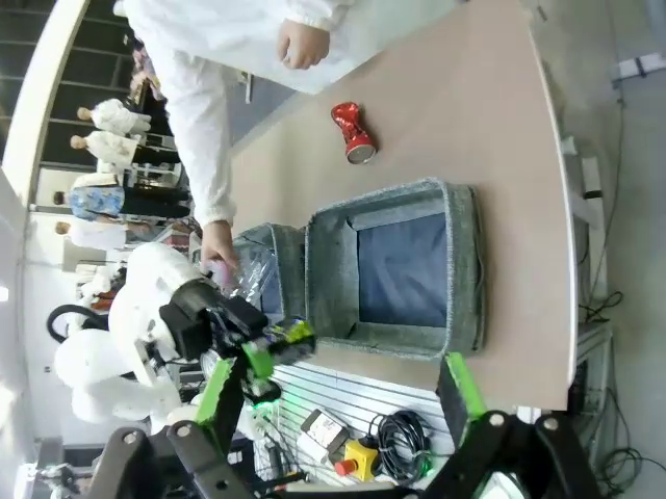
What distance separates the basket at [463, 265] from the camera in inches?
Around 16.9 inches.
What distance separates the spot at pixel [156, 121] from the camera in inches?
Around 174.1 inches.
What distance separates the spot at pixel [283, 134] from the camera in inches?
Around 35.9 inches.
